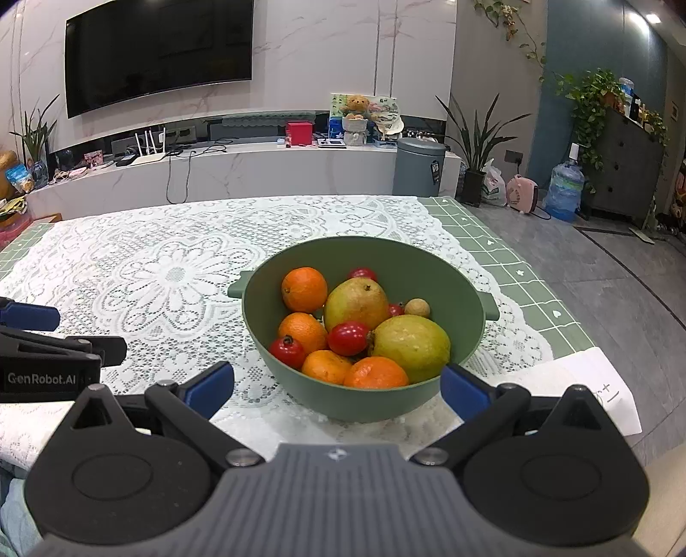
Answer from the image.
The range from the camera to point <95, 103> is 124.2 cm.
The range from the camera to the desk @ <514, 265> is 46.7 cm.
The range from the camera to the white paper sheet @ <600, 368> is 28.5 cm.
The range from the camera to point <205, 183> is 154.7 cm.
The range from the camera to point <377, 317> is 28.0 cm.
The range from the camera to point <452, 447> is 6.0 cm.
